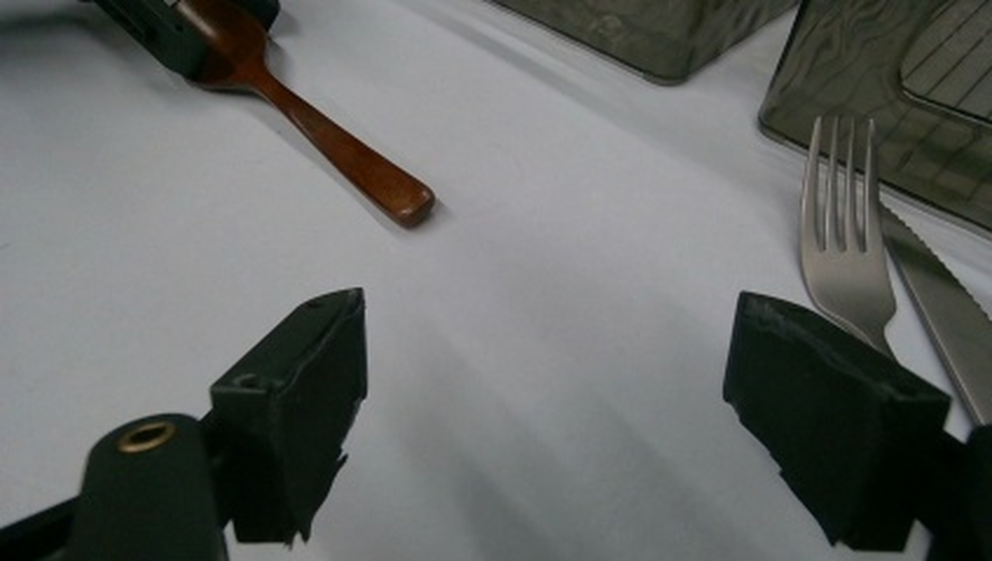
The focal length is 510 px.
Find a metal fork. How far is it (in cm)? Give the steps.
Position in the image: (841, 248)
Opposite edges: (801, 243), (880, 234)
Size in pixels = √((880 − 801)² + (243 − 234)²) = 80 px
Physical size ≈ 2.4 cm
Distance from the camera = focal length × physical size / size in pixels = 510 × 2.4 / 80 = 15.3 cm
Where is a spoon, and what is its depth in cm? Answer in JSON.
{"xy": [232, 71], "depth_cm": 21.8}
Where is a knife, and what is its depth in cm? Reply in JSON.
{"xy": [955, 321], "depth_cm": 13.5}
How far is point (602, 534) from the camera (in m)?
0.11
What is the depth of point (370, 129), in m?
0.20
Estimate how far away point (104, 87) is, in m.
0.24
